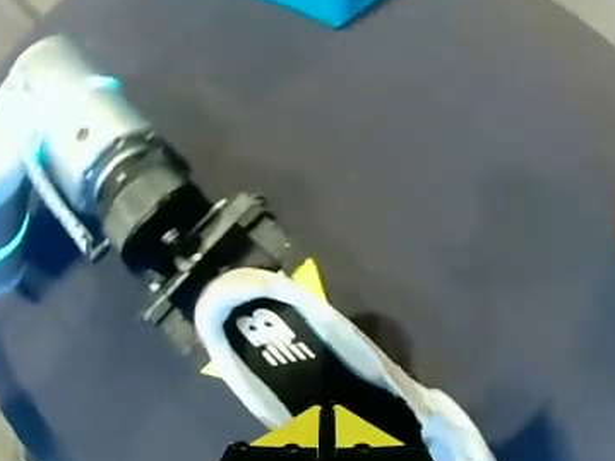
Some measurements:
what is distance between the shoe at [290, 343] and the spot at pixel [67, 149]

roughly 23.5 cm

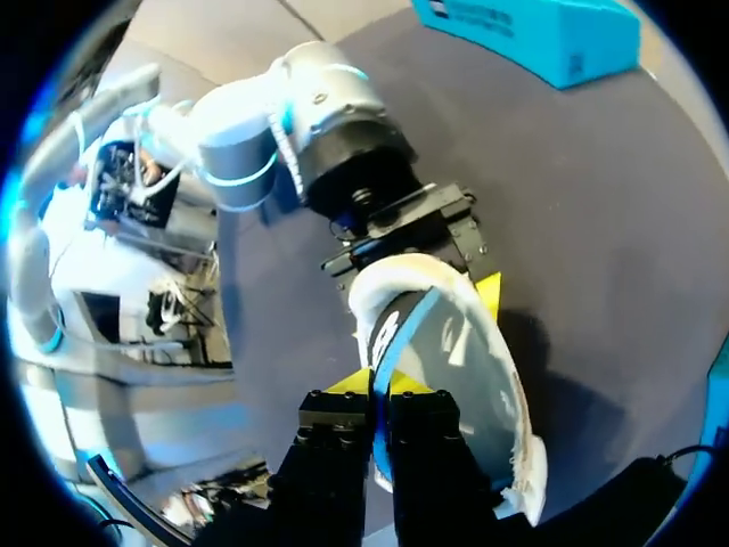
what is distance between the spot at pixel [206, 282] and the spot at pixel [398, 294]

roughly 255.7 cm

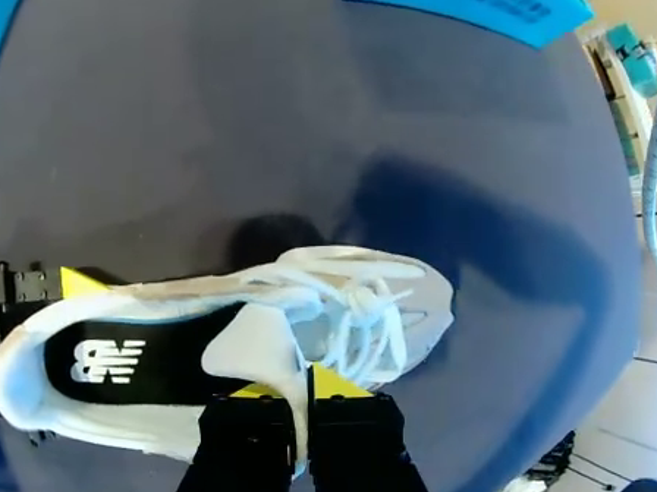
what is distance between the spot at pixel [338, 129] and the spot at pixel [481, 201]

roughly 15.7 cm

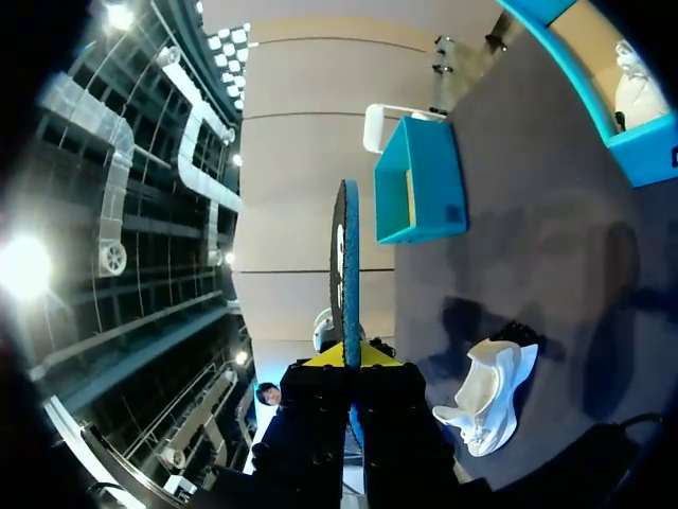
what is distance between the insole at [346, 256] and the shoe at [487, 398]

roughly 36.0 cm

